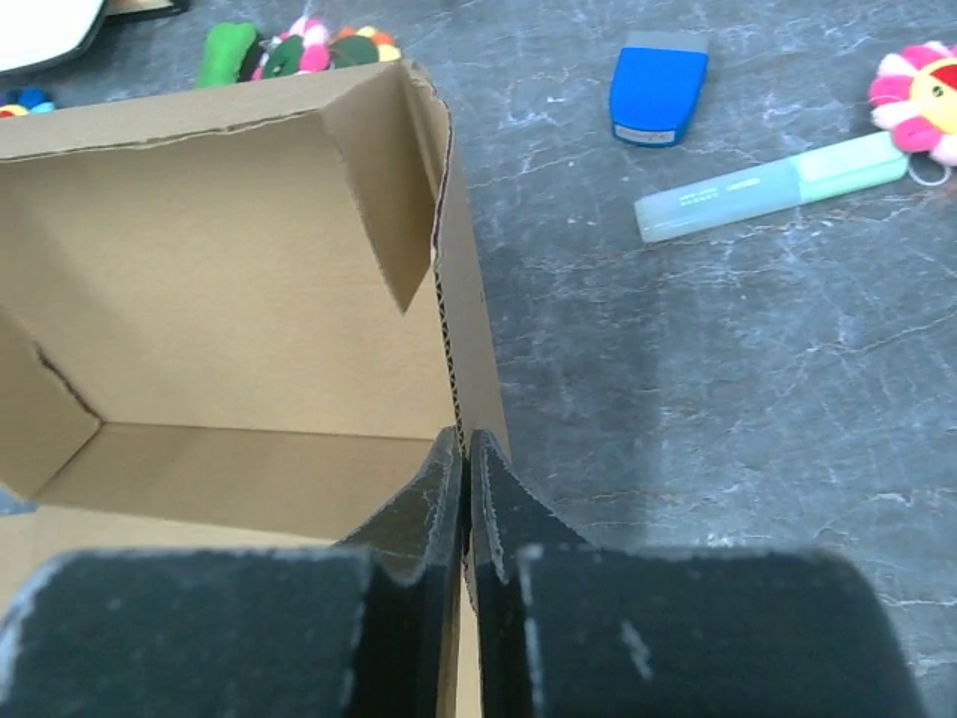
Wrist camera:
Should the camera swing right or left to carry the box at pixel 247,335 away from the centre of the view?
Right
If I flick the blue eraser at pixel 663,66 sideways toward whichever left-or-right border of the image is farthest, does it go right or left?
Left
